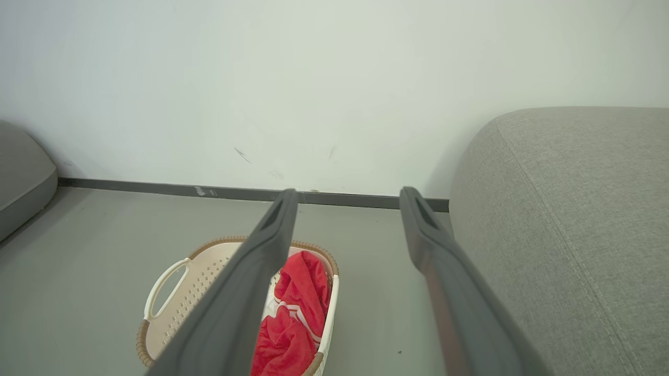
Point x=249, y=95 has a depth from the camera of fifty-six centimetres.
In this image, the depth of point x=549, y=279 is roughly twenty-three centimetres.
Between point x=549, y=279 and point x=124, y=80, the distance is eighty-five centimetres.
Seen from the camera, point x=519, y=128 lies at a depth of thirty-six centimetres.
Measured from the camera, point x=255, y=133 is sixty-two centimetres away.
Point x=119, y=291 sits fifty-nine centimetres from the camera.
Point x=124, y=80 lies at roughly sixty centimetres from the camera.
